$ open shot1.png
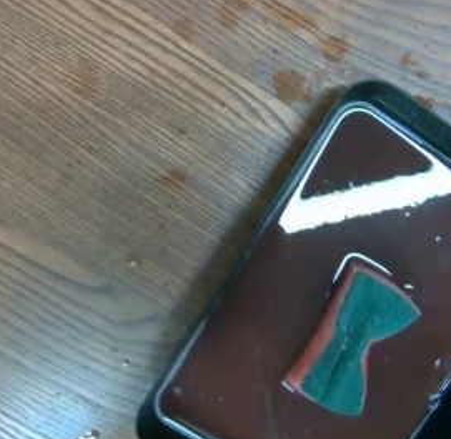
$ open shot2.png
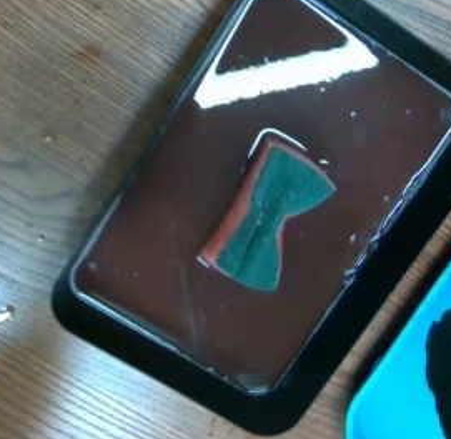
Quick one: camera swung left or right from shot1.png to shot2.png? Right
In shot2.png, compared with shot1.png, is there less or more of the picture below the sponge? More
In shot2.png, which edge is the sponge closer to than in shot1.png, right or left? Left
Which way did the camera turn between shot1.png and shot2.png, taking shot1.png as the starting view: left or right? Right
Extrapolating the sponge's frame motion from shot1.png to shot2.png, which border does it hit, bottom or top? Top
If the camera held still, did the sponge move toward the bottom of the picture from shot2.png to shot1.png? Yes
